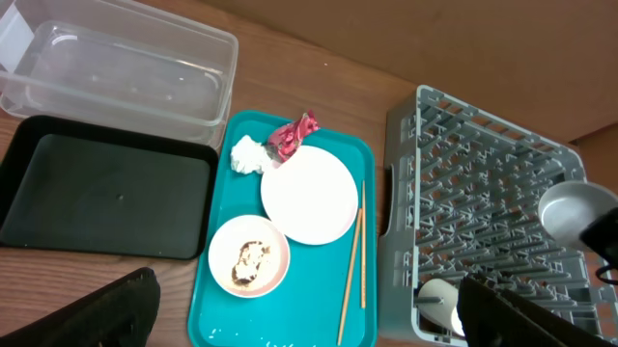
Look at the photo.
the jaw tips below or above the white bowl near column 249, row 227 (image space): below
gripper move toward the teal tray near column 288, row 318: 3.4 cm left; 34.9 cm down; 27.2 cm forward
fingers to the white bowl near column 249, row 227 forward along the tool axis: 33.4 cm
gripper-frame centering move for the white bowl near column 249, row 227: 9.5 cm left; 22.0 cm down
